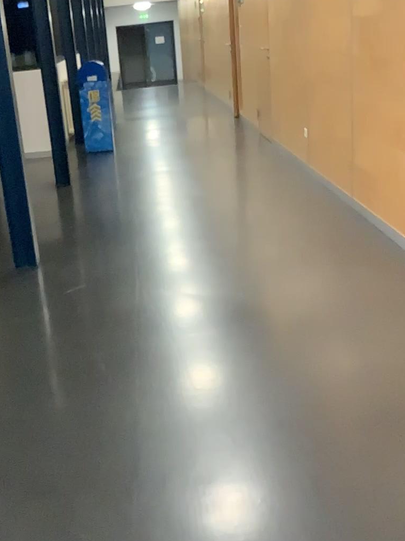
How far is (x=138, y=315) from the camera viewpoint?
173 inches

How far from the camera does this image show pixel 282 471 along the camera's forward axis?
109 inches

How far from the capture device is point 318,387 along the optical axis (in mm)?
3397

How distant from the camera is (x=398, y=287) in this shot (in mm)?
4557

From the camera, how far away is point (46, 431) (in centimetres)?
318

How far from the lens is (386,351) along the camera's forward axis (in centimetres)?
370

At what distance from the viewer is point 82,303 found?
4629mm

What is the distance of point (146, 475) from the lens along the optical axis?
2817mm

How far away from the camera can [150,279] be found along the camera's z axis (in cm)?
495
